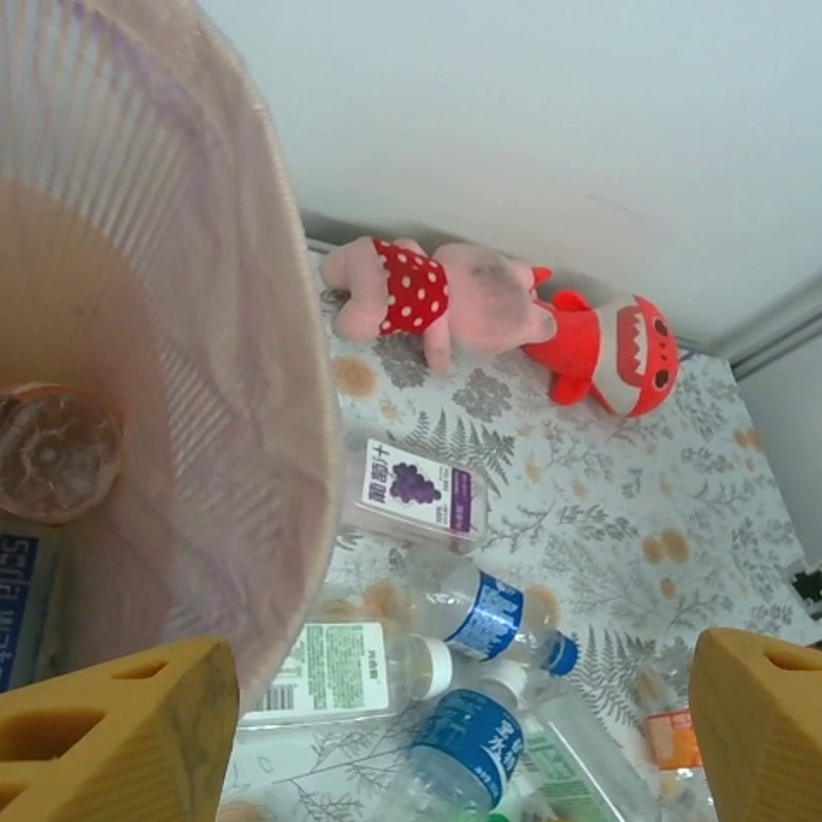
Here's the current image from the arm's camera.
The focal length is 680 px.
Would tapping the brown bottle at <23, 454> from the left move it closer to the middle of the image?
Answer:
yes
If the gripper closed right now aiming at the brown bottle at <23, 454>, on which side of the brown bottle at <23, 454>, from the camera's view, would the gripper close, right or left?
Answer:
right
If air were blown at the bin at <250, 345> from the photo's middle outward, which way would the bin at <250, 345> be pushed, left or right?
Answer:
left
